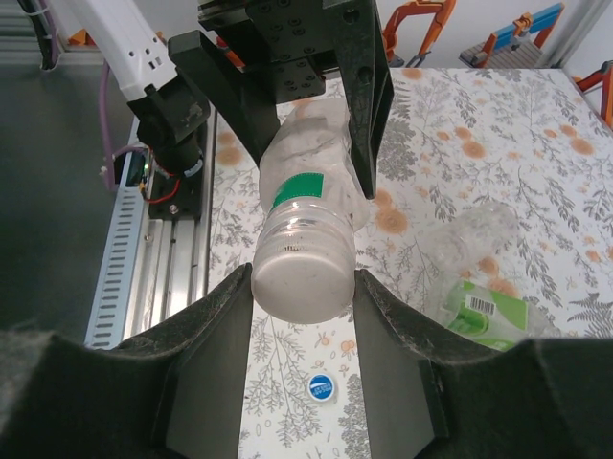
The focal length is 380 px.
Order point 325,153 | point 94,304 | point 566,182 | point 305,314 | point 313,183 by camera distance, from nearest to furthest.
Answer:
point 305,314, point 313,183, point 325,153, point 94,304, point 566,182

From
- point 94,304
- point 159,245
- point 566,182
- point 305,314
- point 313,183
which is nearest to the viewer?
point 305,314

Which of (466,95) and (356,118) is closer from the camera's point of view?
(356,118)

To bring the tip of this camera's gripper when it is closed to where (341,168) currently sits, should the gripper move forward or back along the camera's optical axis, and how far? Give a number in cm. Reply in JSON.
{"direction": "forward", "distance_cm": 3.8}

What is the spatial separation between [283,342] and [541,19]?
82.6 cm

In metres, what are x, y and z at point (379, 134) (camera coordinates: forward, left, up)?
(0.239, -0.045, 0.060)

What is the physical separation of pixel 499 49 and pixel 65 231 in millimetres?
899

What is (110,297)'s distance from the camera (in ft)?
1.482

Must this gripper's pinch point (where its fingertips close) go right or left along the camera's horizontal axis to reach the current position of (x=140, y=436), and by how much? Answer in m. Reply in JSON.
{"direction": "left", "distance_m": 0.024}

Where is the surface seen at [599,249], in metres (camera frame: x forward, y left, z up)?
(0.539, -0.420, -0.030)

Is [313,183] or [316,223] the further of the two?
[313,183]

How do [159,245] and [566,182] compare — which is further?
[566,182]

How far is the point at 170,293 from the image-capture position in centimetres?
46.1

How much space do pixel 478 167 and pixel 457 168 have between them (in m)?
0.037

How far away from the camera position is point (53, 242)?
1.599 ft

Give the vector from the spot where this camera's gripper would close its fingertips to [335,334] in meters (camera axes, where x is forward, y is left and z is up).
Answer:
(0.297, -0.034, -0.107)

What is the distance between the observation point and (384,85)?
0.231 meters

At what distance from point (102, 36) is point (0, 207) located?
0.966 feet

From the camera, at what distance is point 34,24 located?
638 millimetres

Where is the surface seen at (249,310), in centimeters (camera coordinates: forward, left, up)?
(13.6, 2.1, -3.0)

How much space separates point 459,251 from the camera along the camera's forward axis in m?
0.521

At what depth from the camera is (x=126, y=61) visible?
1.320 feet

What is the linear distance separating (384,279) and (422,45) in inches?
22.14

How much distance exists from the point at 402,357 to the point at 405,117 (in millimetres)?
655

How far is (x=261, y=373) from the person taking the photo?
0.416 m

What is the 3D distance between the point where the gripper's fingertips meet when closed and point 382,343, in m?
0.060

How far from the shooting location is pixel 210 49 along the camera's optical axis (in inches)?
7.69
